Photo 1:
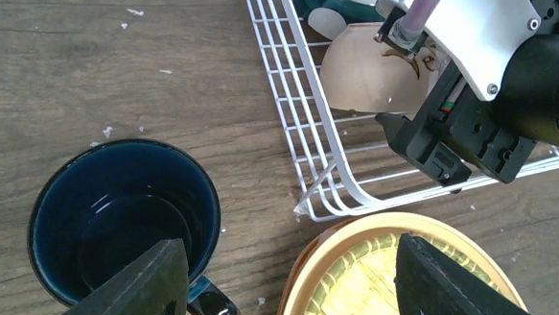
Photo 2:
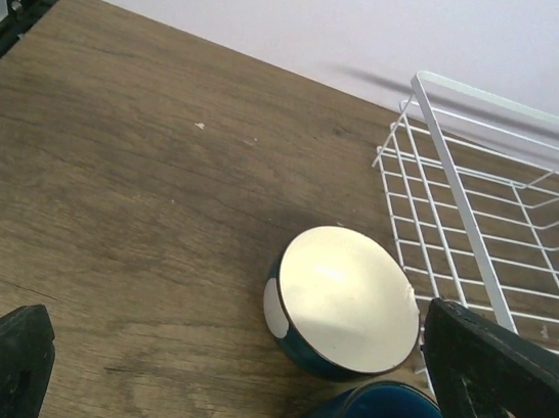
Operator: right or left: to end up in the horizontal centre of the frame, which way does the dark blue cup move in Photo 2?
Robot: left
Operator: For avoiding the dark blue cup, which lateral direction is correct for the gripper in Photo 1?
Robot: right
